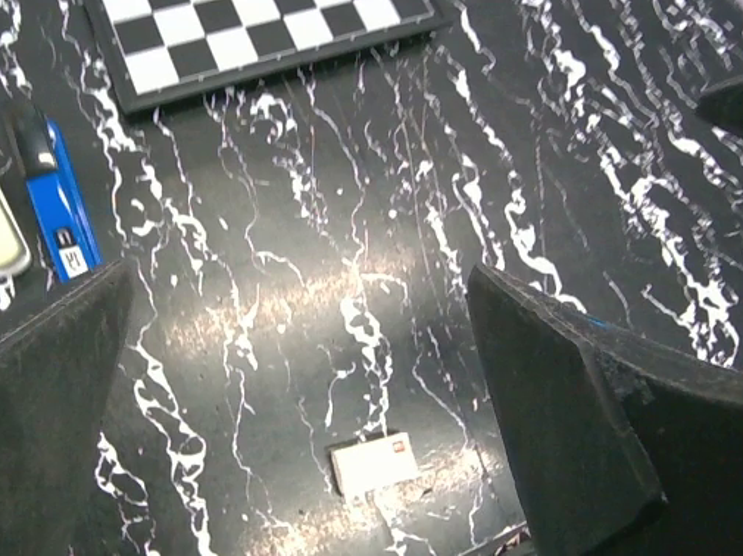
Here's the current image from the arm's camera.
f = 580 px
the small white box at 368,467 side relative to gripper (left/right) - right
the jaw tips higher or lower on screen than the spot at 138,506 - higher
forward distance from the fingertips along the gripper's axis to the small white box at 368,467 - 0.038 m
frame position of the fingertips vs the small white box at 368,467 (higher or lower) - higher
